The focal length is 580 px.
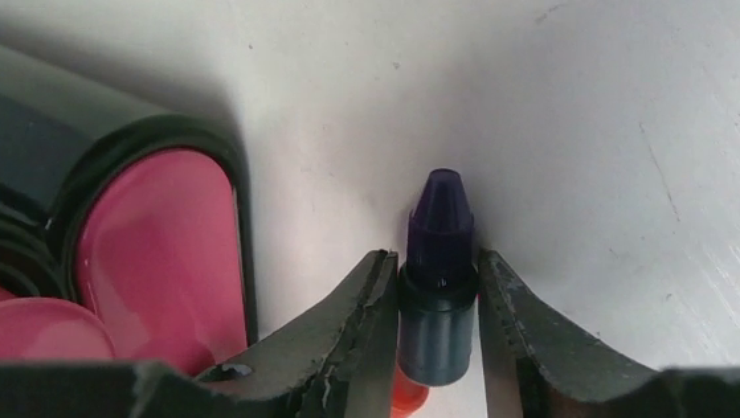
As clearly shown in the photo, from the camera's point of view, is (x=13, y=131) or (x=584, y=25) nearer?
(x=584, y=25)

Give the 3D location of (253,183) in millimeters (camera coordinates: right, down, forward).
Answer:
(-37, -8, 191)

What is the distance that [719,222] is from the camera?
4.34 inches

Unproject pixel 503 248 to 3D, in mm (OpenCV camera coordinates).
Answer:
(35, 10, 145)

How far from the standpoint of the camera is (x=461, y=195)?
0.138m

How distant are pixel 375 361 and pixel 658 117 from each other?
0.073 metres

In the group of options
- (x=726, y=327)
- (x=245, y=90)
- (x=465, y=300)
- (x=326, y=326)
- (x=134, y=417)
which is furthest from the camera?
(x=245, y=90)

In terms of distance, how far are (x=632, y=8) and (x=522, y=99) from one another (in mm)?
30

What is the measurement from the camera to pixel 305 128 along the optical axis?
0.168m

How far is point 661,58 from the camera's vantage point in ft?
0.342

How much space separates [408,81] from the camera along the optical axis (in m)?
0.141

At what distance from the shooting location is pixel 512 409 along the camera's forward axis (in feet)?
0.250

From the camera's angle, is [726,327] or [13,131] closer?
[726,327]

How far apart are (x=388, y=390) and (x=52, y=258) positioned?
82 millimetres

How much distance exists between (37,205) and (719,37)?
0.147 metres

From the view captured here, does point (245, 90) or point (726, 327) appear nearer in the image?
point (726, 327)

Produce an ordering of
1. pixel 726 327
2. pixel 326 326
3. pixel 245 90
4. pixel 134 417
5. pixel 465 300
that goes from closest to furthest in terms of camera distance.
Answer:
pixel 134 417
pixel 326 326
pixel 726 327
pixel 465 300
pixel 245 90

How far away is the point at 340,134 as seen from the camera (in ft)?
0.528

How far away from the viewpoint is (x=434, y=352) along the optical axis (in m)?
0.147

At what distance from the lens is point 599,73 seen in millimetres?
112

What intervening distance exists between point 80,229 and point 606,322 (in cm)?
12.8

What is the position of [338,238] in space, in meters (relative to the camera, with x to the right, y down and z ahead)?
(-0.009, 0.009, 0.180)

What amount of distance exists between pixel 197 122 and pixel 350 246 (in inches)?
2.20
